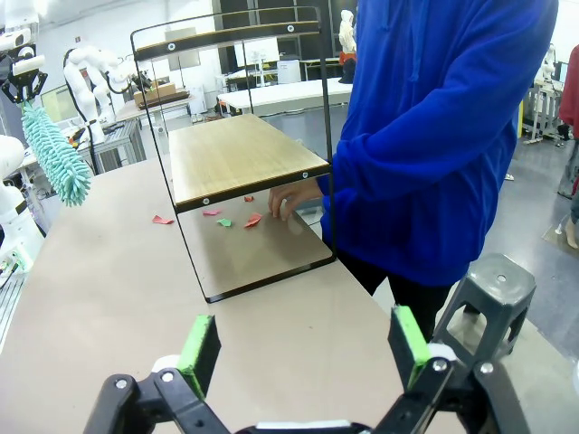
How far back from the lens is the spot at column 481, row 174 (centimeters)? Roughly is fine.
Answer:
42 centimeters
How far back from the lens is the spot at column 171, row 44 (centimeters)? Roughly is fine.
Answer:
27 centimeters
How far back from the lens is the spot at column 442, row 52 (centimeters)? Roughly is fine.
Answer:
36 centimeters
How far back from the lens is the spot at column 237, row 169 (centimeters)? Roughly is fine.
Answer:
43 centimeters
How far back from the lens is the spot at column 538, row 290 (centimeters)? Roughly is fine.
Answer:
127 centimeters
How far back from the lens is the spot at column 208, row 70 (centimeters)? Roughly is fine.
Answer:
577 centimeters
